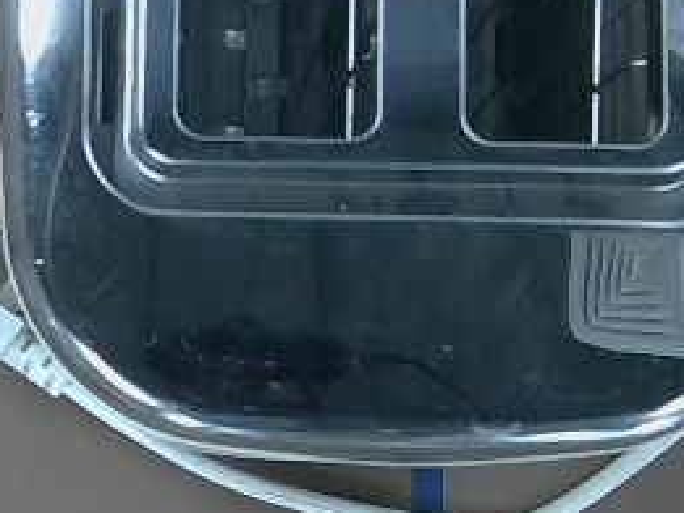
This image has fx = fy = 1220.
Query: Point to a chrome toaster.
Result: [412, 98]
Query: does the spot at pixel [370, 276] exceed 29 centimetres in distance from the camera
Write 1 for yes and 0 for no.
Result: 0
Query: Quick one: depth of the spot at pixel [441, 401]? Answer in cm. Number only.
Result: 22.3
